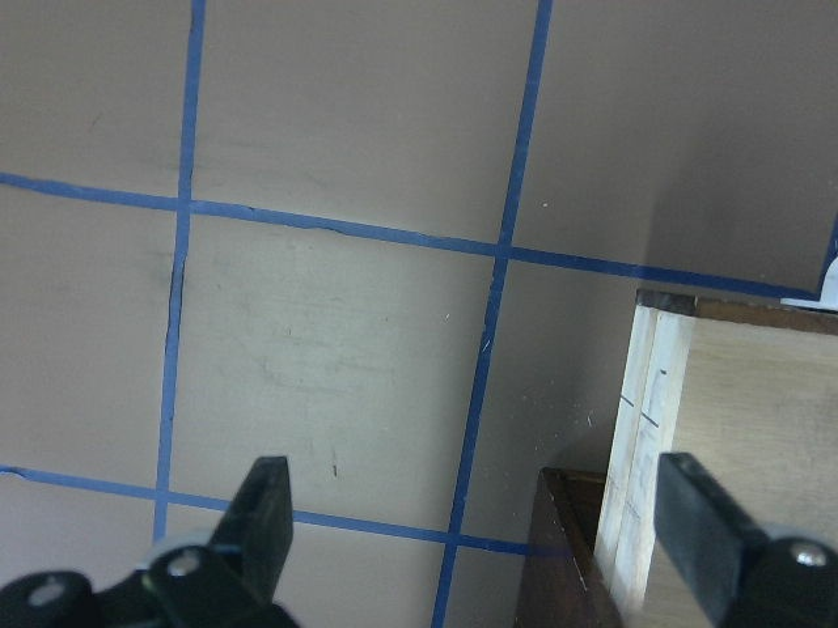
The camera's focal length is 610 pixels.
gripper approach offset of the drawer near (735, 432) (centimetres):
15.7
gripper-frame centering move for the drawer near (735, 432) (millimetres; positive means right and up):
146, -57
